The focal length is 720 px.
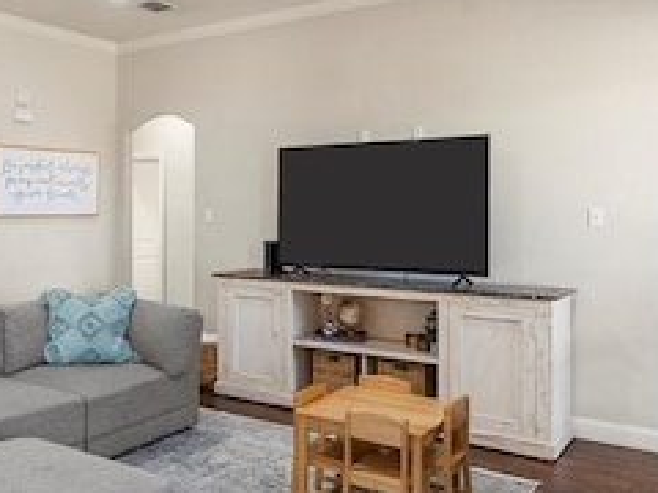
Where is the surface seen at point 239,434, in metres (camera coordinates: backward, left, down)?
(-4.38, 0.57, 1.12)

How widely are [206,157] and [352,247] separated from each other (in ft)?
5.36

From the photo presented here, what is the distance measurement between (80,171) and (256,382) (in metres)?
2.38

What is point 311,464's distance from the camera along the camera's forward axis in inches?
130

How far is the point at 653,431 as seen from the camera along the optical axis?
447cm

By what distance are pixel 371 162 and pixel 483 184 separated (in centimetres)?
74

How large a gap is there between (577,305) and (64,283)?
381 centimetres

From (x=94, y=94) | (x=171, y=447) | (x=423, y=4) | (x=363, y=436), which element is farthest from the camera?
(x=94, y=94)

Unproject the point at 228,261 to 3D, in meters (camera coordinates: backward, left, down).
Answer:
(-5.77, 0.85, 0.11)

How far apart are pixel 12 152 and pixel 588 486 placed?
14.3 feet

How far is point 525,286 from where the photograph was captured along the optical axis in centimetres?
469

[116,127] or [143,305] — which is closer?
[143,305]

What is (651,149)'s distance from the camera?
4.38m

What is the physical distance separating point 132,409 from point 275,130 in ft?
8.21

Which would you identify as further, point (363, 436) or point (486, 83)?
point (486, 83)

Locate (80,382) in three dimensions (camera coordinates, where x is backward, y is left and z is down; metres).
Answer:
(-3.78, 1.36, 0.73)

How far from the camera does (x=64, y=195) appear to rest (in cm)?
573

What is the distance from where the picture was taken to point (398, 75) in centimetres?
503

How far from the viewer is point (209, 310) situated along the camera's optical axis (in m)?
5.91

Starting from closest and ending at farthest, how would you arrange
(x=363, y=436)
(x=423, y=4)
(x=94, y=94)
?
(x=363, y=436) < (x=423, y=4) < (x=94, y=94)

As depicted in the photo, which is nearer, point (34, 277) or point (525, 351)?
point (525, 351)

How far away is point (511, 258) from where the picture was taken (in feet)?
15.6

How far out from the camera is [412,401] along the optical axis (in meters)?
3.52
